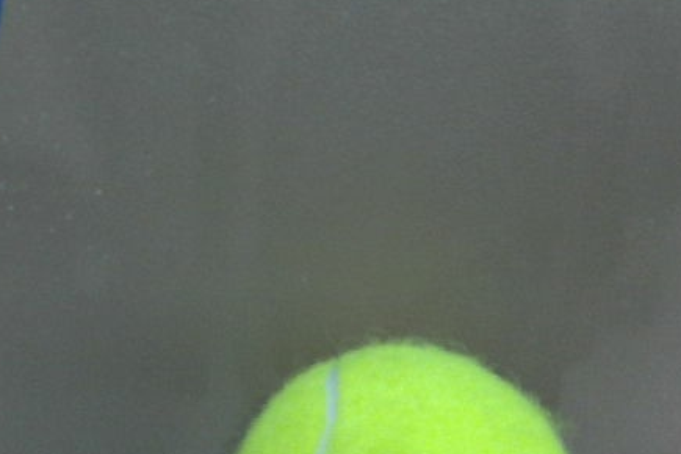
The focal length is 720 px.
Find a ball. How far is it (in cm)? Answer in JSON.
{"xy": [404, 428], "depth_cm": 12.7}
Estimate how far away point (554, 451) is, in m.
0.133
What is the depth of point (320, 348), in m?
0.167
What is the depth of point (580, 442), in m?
0.174
